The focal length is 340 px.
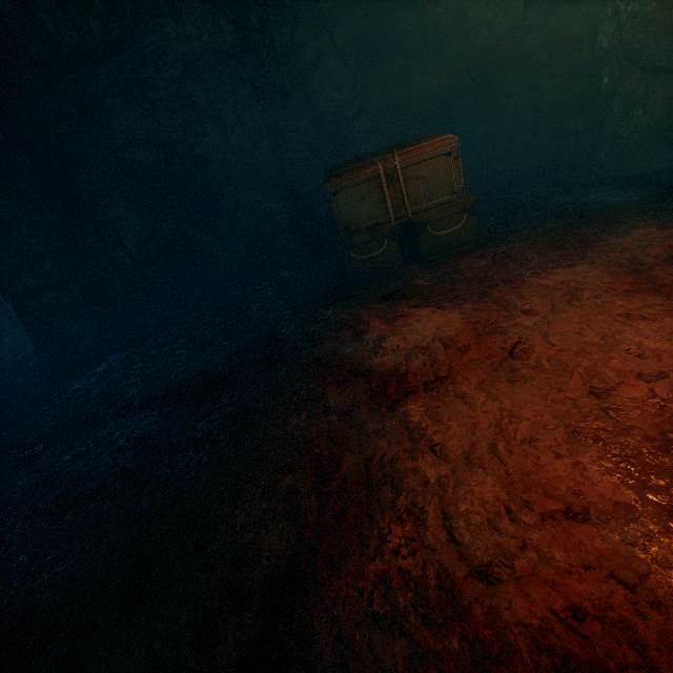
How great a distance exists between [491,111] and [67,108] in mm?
8325

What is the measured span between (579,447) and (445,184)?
411 cm

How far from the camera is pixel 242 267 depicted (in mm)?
7926

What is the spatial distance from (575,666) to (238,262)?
7978mm

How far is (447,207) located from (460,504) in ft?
14.6

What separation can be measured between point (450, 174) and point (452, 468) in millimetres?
4330

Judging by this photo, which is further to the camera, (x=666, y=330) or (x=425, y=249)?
(x=425, y=249)

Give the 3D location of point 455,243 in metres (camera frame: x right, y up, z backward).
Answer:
(1.99, 1.55, -5.61)

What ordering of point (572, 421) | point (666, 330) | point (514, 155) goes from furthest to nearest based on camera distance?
point (514, 155) > point (666, 330) > point (572, 421)

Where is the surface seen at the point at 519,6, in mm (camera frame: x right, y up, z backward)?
(3342, 6004, -6129)

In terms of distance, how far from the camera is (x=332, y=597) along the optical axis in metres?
2.10

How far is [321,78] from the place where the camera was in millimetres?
7609

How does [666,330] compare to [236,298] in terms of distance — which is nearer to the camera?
[666,330]

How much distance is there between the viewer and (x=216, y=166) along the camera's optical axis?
8188 mm

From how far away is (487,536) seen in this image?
2.04 meters

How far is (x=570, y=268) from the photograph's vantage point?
4277mm

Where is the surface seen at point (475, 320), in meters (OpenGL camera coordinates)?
(1.66, 0.19, -4.02)

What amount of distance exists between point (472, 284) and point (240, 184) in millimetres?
6186

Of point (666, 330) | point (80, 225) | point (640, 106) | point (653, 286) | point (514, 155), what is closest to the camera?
point (666, 330)

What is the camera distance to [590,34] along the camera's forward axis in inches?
235

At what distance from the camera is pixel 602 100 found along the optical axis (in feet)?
21.2

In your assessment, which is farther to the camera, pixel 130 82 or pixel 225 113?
pixel 225 113

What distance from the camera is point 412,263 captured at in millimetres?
5906
